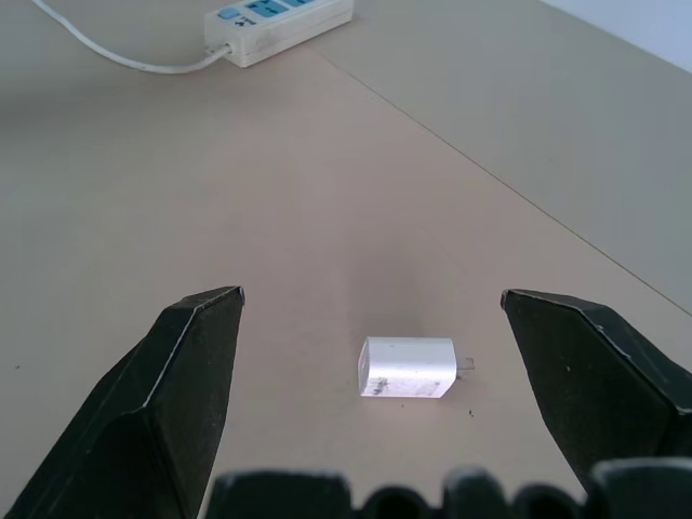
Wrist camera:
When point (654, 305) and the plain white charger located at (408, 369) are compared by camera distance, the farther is point (654, 305).
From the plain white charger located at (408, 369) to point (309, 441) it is 0.064 meters.
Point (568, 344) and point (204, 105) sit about 0.366 meters from each other.
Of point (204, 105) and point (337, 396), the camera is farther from point (204, 105).
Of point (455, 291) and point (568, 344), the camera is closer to point (568, 344).
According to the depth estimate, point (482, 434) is 0.230 meters from the camera.
